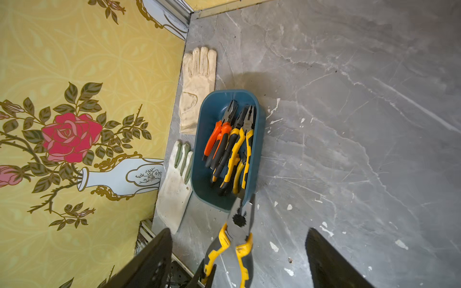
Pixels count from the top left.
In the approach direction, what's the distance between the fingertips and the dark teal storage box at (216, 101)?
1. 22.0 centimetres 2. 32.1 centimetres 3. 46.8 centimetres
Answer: 2
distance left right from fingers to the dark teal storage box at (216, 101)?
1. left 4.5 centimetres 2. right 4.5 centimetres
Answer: 1
